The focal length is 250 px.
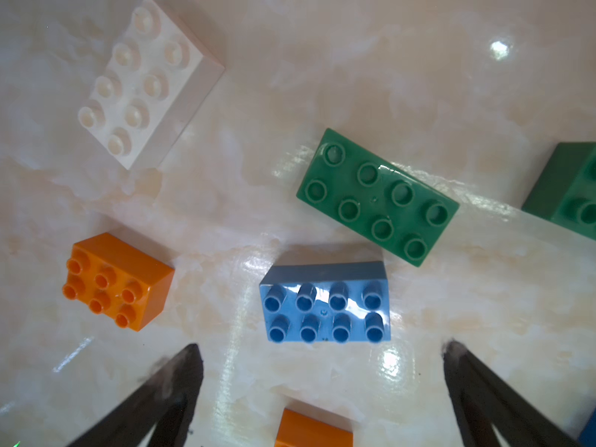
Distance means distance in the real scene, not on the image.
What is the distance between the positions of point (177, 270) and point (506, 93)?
0.628ft

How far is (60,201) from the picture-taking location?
0.539ft

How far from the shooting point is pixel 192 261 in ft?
0.51

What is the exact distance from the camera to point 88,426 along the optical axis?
21.4 cm

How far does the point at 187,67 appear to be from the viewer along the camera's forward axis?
0.365 feet

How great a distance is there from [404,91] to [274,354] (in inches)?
6.14

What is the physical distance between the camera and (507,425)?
0.06 metres

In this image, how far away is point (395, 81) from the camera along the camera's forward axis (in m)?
0.11

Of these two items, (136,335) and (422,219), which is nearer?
(422,219)

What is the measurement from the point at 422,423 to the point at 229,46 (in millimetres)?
226

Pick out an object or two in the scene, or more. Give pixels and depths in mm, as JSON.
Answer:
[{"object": "glossy tabletop", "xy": [499, 49], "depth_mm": 98}, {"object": "light blue brick", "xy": [324, 305], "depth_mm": 122}]

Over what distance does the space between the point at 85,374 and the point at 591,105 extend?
1.094ft

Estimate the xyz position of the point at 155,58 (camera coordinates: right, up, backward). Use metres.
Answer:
(-0.061, 0.067, -0.113)

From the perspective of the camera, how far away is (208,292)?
0.16m

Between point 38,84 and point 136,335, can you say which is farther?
point 136,335

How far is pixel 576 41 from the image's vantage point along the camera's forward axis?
0.09 meters

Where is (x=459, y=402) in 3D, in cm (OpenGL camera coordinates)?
(5.8, -6.0, -8.7)
